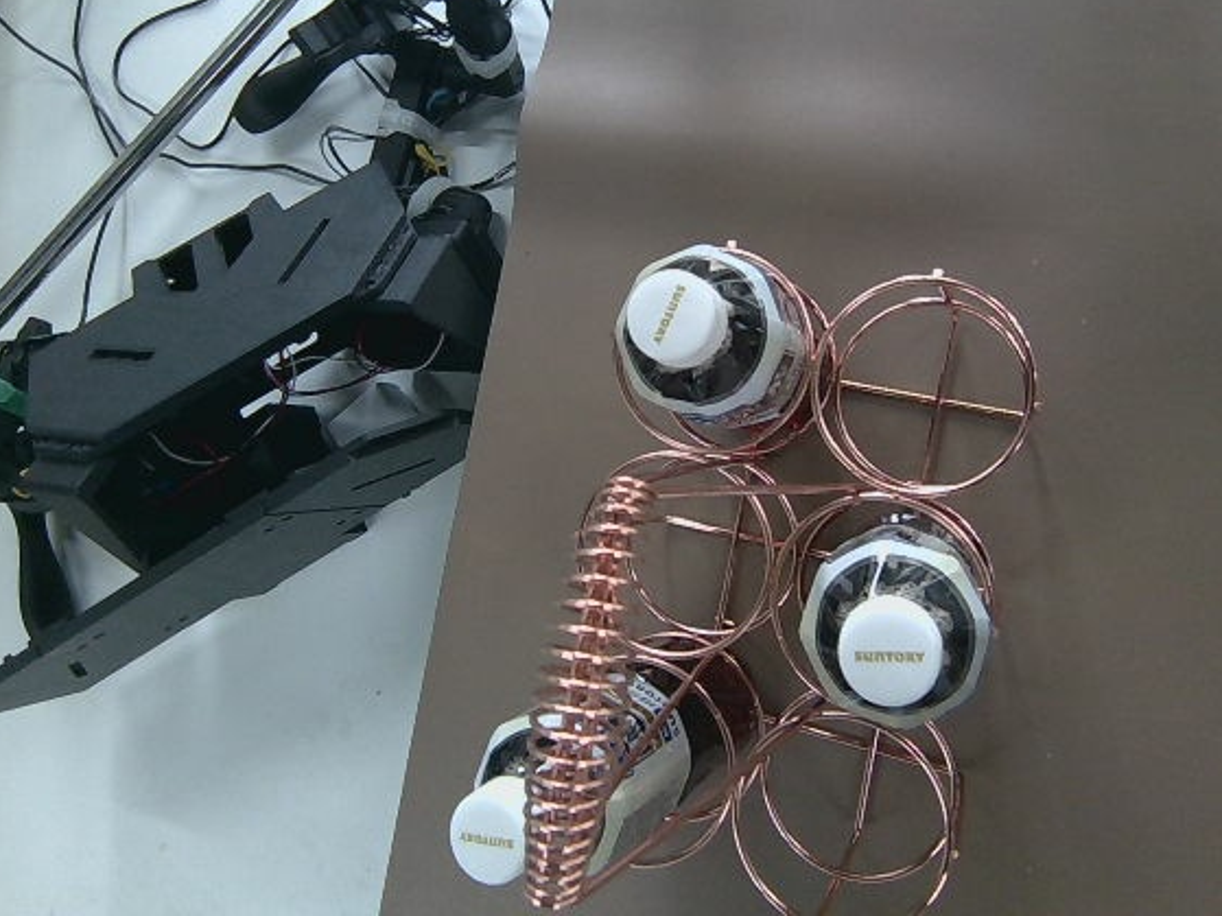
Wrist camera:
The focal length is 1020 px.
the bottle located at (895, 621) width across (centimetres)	6
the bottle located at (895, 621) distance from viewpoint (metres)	0.31
